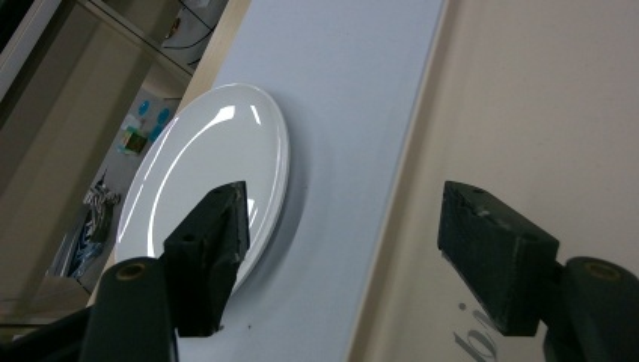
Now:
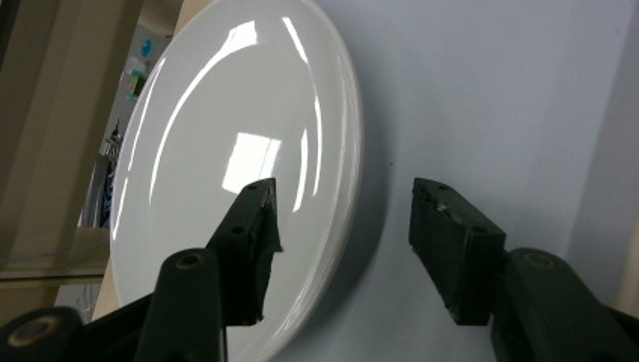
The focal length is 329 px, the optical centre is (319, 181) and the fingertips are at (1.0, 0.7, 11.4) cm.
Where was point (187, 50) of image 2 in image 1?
[189, 121]
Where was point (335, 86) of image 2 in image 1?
[274, 142]
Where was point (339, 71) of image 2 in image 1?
[277, 133]
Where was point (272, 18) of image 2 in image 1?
[245, 105]
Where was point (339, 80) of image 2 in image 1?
[277, 138]
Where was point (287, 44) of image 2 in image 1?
[251, 120]
